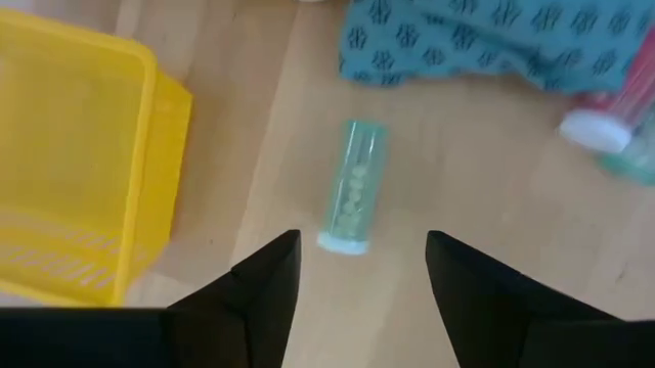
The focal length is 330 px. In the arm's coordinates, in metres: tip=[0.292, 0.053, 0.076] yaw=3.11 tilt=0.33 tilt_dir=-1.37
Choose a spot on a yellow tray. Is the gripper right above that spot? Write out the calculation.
Yellow tray: at (72, 163)
Where the gripper would land: (359, 221)
Error right in the image ≈ -0.160 m
Error up in the image ≈ 0.031 m
Image right, in the arm's axes = (cos(yaw), sin(yaw)) = (cos(3.11), sin(3.11)) = (-1.000, 0.032)
Image up, in the arm's axes = (-sin(yaw), cos(yaw)) = (-0.032, -1.000)
Move = error right · image right + error up · image up = -0.160 · (-1.000, 0.032) + 0.031 · (-0.032, -1.000) = (0.159, -0.036) m
New position = tip + move = (0.292, 0.053) + (0.159, -0.036) = (0.451, 0.017) m
Distance to move = √(0.159² + (-0.036)²) = 0.163 m
Lined up (within 0.02 m)? 0.163 ≥ 0.02, so no
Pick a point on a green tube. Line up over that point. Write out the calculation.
Green tube: at (352, 184)
Where the gripper would land: (359, 221)
Error right in the image ≈ -0.004 m
Error up in the image ≈ 0.019 m
Image right, in the arm's axes = (cos(yaw), sin(yaw)) = (cos(3.11), sin(3.11)) = (-1.000, 0.032)
Image up, in the arm's axes = (-sin(yaw), cos(yaw)) = (-0.032, -1.000)
Move = error right · image right + error up · image up = -0.004 · (-1.000, 0.032) + 0.019 · (-0.032, -1.000) = (0.003, -0.019) m
New position = tip + move = (0.292, 0.053) + (0.003, -0.019) = (0.295, 0.034) m
Distance to move = √(0.003² + (-0.019)²) = 0.019 m
Lined up to begin with (within 0.02 m)? 0.019 < 0.02, so yes
